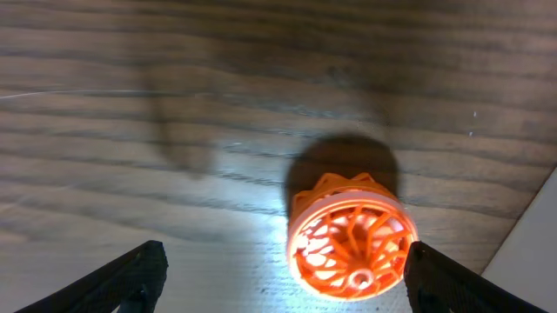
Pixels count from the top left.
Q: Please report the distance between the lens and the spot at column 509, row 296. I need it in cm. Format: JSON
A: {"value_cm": 6.2}
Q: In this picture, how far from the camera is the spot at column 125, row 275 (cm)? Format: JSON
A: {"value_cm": 7.4}
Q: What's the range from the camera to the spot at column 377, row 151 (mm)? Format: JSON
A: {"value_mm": 118}
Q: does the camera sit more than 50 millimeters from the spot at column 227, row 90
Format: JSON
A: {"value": true}
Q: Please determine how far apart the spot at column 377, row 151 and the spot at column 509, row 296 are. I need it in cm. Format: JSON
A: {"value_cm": 6.6}
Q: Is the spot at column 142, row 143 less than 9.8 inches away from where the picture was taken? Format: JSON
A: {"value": true}
